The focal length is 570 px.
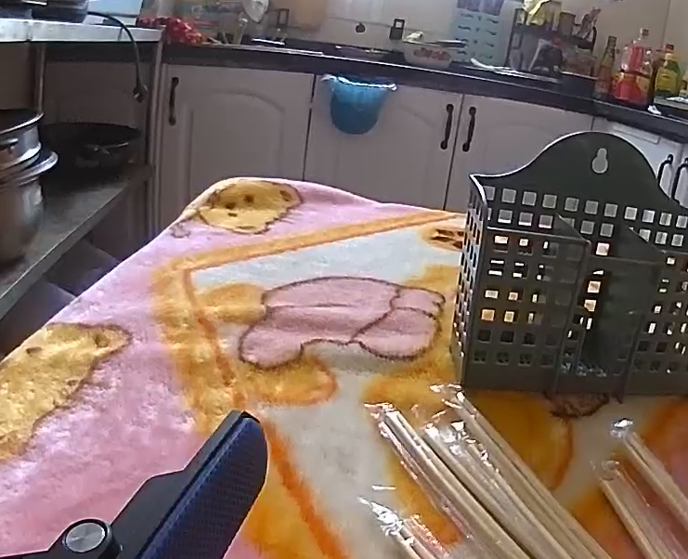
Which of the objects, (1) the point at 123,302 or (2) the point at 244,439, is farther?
(1) the point at 123,302

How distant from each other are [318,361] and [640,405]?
0.211m

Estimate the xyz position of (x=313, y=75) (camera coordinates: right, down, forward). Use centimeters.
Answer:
(-9.8, -53.1, 145.0)

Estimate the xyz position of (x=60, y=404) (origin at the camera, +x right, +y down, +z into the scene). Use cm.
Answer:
(-16.7, 7.0, 29.6)

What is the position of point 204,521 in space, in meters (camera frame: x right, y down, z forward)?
(-0.025, 0.039, 0.087)

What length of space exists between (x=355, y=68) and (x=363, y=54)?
11.75 inches

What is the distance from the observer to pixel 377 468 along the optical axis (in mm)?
273

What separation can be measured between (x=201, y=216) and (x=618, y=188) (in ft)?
1.415

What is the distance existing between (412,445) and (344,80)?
1.216 meters

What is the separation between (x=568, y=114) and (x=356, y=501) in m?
1.549

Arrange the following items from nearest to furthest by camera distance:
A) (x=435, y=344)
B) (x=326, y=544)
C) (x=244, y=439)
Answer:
(x=244, y=439) → (x=326, y=544) → (x=435, y=344)

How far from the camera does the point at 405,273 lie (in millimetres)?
519

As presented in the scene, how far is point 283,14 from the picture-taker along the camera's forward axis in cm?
185.4

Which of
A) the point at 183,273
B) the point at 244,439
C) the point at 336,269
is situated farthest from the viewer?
the point at 336,269

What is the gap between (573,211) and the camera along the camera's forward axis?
36.6 centimetres

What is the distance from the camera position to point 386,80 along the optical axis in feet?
4.811

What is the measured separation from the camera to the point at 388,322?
1.389 ft

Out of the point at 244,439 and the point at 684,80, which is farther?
the point at 684,80

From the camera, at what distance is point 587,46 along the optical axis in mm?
1872

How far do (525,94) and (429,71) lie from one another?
0.288m

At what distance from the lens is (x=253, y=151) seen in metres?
1.516

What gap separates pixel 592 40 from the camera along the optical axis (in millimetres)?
1865

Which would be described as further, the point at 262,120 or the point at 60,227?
the point at 262,120
